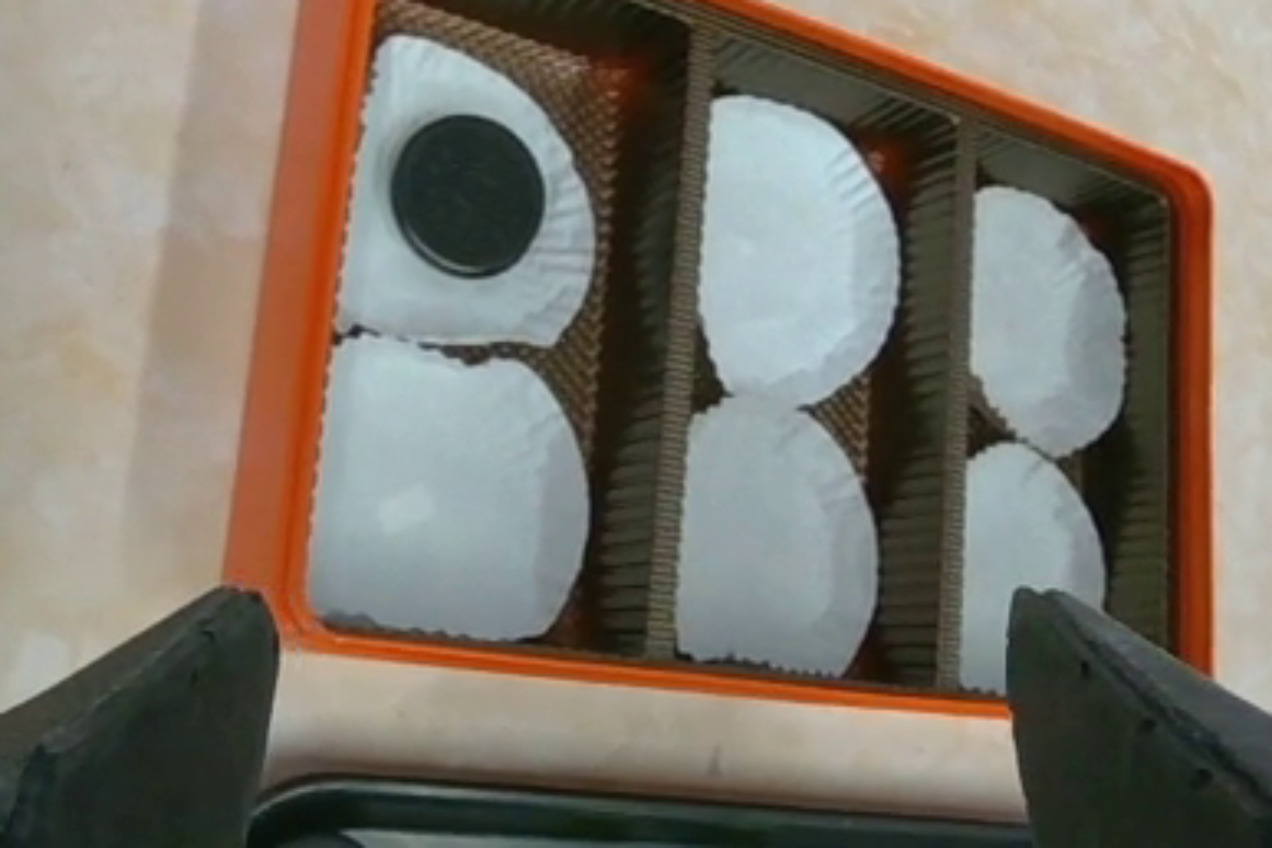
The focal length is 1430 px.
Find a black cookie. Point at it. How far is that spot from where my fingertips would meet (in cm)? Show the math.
Where the fingertips would meet: pixel (635, 622), depth ~ 14.9 cm
Black cookie: pixel (468, 195), depth ~ 41.2 cm
Forward = object depth - fingertip depth = 41.2 - 14.9 = 26.3 cm
Right of the fingertips ~ -4.8 cm
Down from the fingertips ~ -8.9 cm
Total distance = sqrt(forward**2 + right**2 + down**2) = sqrt(26.3**2 + (-4.8)**2 + (-8.9)**2) = 28.2 cm
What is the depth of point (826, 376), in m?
0.468
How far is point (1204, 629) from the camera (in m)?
0.484
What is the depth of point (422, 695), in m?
0.399
